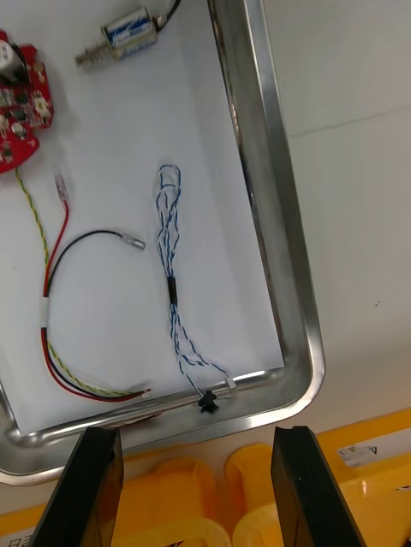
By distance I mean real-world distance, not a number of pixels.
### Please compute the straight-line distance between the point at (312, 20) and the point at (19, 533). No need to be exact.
The point at (312, 20) and the point at (19, 533) sit about 42 centimeters from each other.

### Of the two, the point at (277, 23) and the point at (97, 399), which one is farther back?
Between the point at (97, 399) and the point at (277, 23), the one that lies farther from the camera is the point at (97, 399).

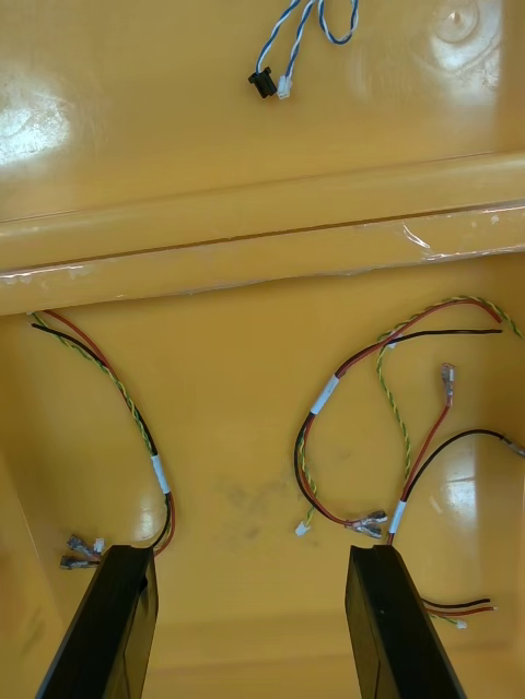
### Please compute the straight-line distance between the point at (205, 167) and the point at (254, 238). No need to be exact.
The point at (205, 167) and the point at (254, 238) sit about 7 centimeters from each other.

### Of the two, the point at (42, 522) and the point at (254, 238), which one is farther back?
Between the point at (254, 238) and the point at (42, 522), the one that lies farther from the camera is the point at (42, 522).

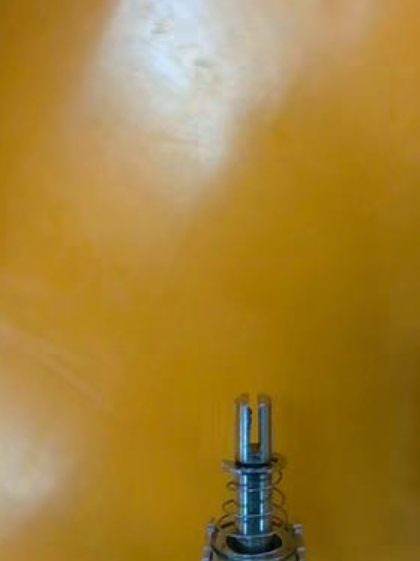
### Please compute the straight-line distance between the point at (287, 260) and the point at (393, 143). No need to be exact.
The point at (287, 260) and the point at (393, 143) sit about 3 centimeters from each other.

